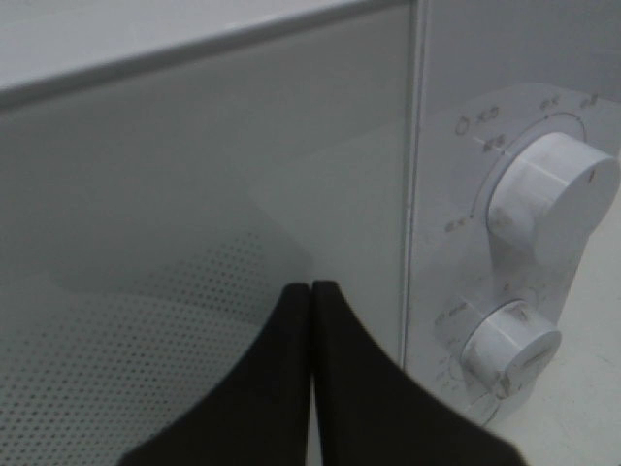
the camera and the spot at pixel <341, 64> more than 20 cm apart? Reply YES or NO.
NO.

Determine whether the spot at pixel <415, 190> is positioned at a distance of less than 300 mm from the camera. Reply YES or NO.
YES.

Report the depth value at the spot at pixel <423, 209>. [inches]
About 5.2 in.

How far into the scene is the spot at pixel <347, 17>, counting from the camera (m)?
About 0.096 m.

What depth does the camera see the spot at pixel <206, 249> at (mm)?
About 104 mm.

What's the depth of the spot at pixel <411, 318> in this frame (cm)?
About 15.6 cm.

